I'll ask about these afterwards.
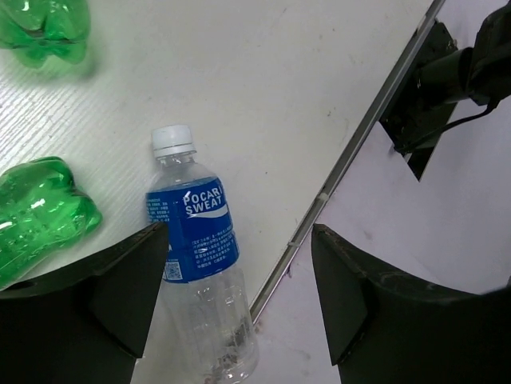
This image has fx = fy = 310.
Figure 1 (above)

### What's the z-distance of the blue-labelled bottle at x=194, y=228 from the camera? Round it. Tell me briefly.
The blue-labelled bottle at x=194, y=228 sits about 23 cm away.

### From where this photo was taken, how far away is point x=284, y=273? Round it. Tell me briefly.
Around 33 cm.

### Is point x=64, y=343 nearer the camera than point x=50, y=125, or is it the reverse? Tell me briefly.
It looks like point x=64, y=343 is nearer.

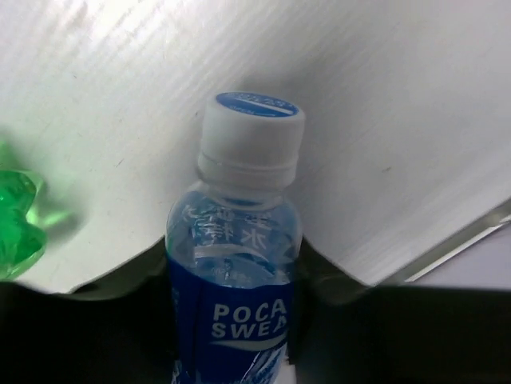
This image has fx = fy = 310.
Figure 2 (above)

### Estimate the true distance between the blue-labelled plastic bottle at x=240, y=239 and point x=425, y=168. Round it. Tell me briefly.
approx 11 cm

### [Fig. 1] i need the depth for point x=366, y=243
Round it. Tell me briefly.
That's 39 cm.

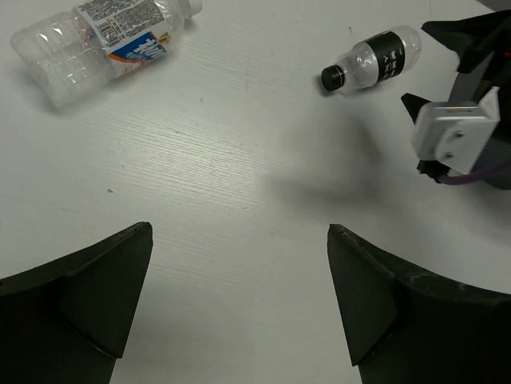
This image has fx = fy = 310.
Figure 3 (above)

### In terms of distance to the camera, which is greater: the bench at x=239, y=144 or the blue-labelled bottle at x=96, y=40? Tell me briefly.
That's the bench.

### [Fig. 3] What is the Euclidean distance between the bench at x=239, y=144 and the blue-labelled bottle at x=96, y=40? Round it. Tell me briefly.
Estimated: 19 cm.

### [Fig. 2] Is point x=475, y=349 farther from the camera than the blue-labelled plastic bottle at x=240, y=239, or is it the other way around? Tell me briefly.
The blue-labelled plastic bottle at x=240, y=239 is the farther one.

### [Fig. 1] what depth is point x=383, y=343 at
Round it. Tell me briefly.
Around 7 cm.

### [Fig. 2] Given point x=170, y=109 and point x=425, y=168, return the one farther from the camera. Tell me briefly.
Point x=425, y=168 is the farther one.

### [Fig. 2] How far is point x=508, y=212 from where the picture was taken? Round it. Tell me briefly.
It's 17 cm away.

